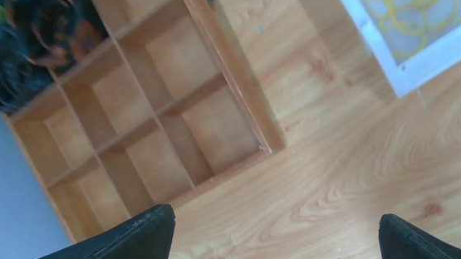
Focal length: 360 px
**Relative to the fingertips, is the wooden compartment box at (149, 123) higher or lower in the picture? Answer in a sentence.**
In the picture, the wooden compartment box at (149, 123) appears higher than the fingertips.

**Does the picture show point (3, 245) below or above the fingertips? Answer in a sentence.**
In the picture, point (3, 245) is below the fingertips.

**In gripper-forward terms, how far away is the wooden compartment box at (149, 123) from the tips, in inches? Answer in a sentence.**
Depth-wise, along the approach, the wooden compartment box at (149, 123) lies in front of the fingers by 7.5in.

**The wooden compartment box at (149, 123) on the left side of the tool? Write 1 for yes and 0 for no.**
1

